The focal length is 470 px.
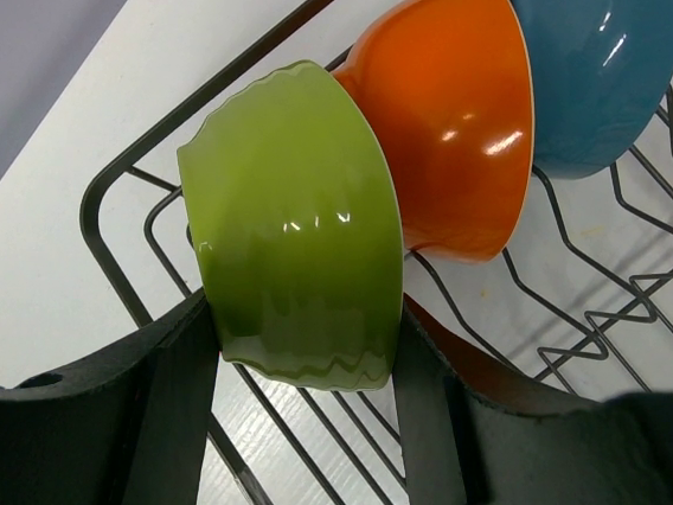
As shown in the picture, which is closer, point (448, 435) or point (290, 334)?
point (448, 435)

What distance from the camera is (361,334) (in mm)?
123

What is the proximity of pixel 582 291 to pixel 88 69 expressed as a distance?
0.340 m

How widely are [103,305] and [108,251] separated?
13.2 centimetres

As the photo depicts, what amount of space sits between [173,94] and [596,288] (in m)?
0.282

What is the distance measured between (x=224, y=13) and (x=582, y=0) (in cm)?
22.3

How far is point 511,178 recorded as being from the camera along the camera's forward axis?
0.501 ft

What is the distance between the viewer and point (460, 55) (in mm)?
151

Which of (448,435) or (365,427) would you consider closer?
(448,435)

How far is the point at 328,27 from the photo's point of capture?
0.288 meters

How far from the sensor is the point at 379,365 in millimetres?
132

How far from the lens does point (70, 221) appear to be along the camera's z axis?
29.8cm

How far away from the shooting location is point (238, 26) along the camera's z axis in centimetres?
29.4

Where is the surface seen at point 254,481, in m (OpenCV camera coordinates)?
(-0.030, 0.084, 0.169)

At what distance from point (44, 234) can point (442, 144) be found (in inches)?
10.66

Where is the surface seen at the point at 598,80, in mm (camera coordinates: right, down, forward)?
(89, -58, 156)

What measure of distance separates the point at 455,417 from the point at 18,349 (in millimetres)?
319

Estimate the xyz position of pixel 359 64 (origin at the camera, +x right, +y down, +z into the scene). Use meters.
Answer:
(0.009, -0.069, 0.169)

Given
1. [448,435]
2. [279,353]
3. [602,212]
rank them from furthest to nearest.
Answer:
[602,212] > [279,353] > [448,435]

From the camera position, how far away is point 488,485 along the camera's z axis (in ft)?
0.207

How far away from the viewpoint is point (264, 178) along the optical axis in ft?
0.374

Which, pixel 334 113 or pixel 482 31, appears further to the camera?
pixel 482 31

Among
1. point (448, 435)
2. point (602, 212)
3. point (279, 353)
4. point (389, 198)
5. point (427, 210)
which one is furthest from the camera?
point (602, 212)
